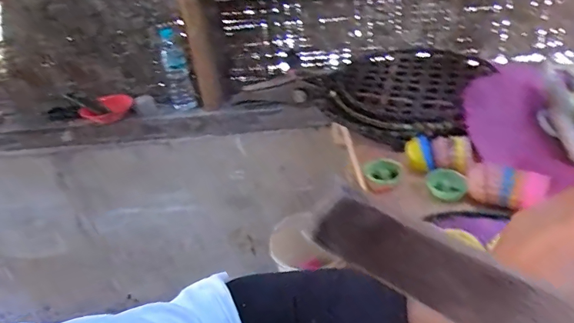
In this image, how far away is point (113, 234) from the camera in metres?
1.46

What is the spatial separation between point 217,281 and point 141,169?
3.660ft

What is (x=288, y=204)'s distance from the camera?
4.404 feet

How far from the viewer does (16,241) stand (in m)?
1.44

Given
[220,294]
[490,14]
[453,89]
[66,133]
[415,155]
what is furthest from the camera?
[66,133]

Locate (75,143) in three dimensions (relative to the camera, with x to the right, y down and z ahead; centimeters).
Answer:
(-65.8, -5.6, 134.6)

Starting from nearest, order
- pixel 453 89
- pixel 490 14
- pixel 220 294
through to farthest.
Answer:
pixel 220 294 → pixel 453 89 → pixel 490 14

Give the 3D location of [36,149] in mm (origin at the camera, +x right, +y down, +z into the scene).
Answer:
(-789, -38, 1362)

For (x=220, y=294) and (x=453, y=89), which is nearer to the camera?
(x=220, y=294)

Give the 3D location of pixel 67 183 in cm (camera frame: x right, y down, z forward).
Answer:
(-72.1, 7.2, 141.9)

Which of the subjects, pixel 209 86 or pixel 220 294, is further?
pixel 209 86

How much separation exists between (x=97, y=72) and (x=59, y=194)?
0.43 m

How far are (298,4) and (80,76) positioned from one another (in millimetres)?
705

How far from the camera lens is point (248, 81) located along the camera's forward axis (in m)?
1.34

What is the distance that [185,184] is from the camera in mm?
1385

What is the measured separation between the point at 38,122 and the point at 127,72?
318mm

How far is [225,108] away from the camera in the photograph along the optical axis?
132.1 centimetres

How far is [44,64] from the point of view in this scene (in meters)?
1.32

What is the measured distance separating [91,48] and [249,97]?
19.50 inches

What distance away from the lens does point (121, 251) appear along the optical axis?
1468 millimetres

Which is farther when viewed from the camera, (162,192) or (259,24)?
(162,192)

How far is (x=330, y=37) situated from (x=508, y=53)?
0.51 meters

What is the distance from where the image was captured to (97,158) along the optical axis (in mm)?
1379
